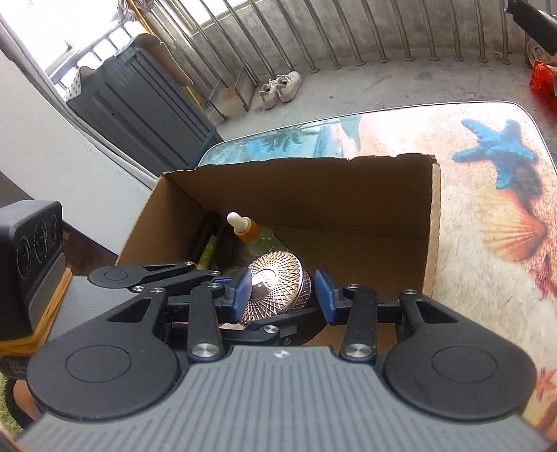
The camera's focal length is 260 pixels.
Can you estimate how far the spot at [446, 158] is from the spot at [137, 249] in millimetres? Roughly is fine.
394
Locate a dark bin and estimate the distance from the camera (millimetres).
[139, 104], 927 mm
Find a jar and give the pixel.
[278, 278]
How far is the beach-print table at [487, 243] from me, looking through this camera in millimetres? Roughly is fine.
195
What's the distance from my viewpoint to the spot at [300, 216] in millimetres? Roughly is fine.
282
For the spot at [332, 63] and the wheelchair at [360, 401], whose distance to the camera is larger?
no wheelchair in view
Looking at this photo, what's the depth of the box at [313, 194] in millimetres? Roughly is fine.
241
